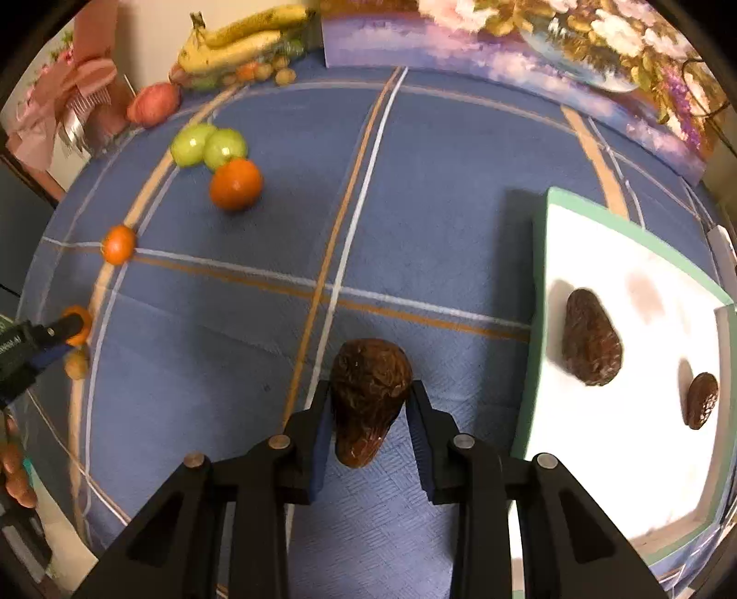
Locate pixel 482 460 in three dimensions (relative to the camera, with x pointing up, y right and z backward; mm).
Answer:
(-41, 33, -68)

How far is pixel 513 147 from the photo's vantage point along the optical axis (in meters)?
0.178

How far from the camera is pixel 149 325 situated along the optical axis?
0.526 feet

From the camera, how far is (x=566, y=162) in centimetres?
17.2

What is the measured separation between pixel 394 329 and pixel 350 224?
0.070m

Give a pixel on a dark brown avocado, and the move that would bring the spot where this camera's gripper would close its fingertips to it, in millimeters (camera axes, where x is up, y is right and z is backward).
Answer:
(368, 396), offset (6, 0, 25)

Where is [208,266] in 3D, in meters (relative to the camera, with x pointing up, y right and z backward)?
(0.033, -0.107, -0.169)

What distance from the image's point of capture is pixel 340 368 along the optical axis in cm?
11.2

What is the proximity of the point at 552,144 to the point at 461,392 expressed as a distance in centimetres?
23.2

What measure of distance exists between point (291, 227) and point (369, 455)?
0.139 m

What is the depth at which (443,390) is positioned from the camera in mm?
135

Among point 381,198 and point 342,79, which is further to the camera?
point 342,79

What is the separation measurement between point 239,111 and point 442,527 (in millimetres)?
398

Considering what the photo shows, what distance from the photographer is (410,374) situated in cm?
11.4

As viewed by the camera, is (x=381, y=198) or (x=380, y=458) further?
(x=381, y=198)

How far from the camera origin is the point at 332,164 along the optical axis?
18.4 centimetres

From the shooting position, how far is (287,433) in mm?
84

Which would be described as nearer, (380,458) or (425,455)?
(425,455)
